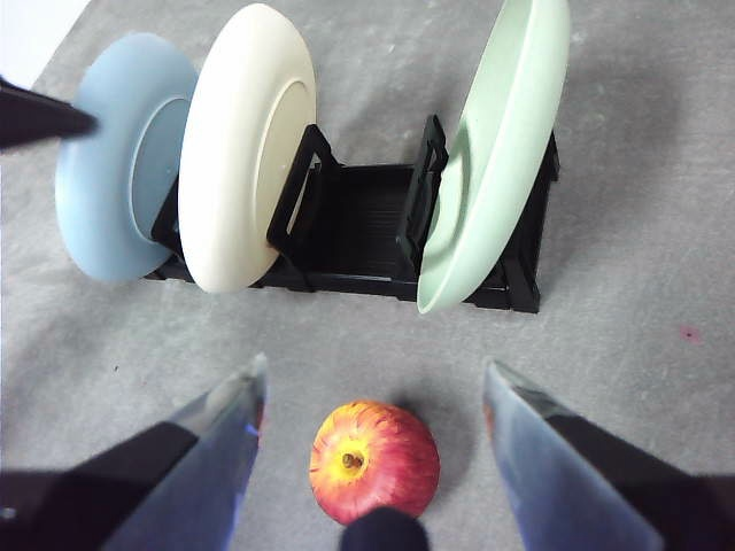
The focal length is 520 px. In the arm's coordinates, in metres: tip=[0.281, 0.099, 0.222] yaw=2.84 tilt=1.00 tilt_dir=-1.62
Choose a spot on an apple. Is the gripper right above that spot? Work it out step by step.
Apple: pixel (373, 452)
Spot straight below the gripper: (502, 508)
Offset right in the image ≈ -0.056 m
Offset up in the image ≈ 0.020 m
Image right, in the arm's axes = (cos(yaw), sin(yaw)) = (cos(2.84), sin(2.84)) = (-0.955, 0.297)
Image up, in the arm's axes = (-sin(yaw), cos(yaw)) = (-0.297, -0.955)
Move = offset right * image right + offset up * image up = -0.056 * (-0.955, 0.297) + 0.020 * (-0.297, -0.955) = (0.048, -0.036) m
Goal = tip + move = (0.281, 0.099) + (0.048, -0.036) = (0.329, 0.063) m
Length of the move = sqrt(0.048^2 + (-0.036)^2) = 0.060 m
Lined up (within 0.02 m)? 0.060 >= 0.02, so no
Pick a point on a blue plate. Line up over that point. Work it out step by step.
Blue plate: pixel (116, 172)
Spot straight below the gripper: (502, 508)
Offset right in the image ≈ -0.215 m
Offset up in the image ≈ 0.200 m
Image right, in the arm's axes = (cos(yaw), sin(yaw)) = (cos(2.84), sin(2.84)) = (-0.955, 0.297)
Image up, in the arm's axes = (-sin(yaw), cos(yaw)) = (-0.297, -0.955)
Move = offset right * image right + offset up * image up = -0.215 * (-0.955, 0.297) + 0.200 * (-0.297, -0.955) = (0.146, -0.255) m
Goal = tip + move = (0.281, 0.099) + (0.146, -0.255) = (0.427, -0.156) m
Length of the move = sqrt(0.146^2 + (-0.255)^2) = 0.294 m
Lined up already (within 0.02 m)? 0.294 >= 0.02, so no
